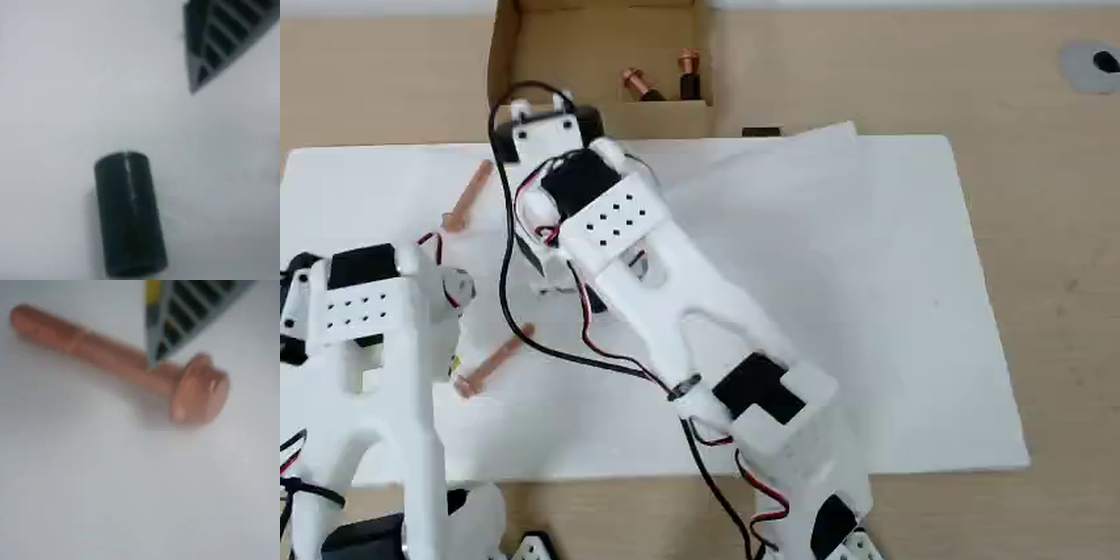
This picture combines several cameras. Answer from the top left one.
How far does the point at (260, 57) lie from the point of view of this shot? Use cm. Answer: 16.1
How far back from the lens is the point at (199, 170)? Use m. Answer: 0.184
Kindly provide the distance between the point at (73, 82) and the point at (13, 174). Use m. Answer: 0.082
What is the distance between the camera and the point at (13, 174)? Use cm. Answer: 19.0
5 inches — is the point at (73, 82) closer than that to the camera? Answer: No
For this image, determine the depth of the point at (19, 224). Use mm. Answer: 205
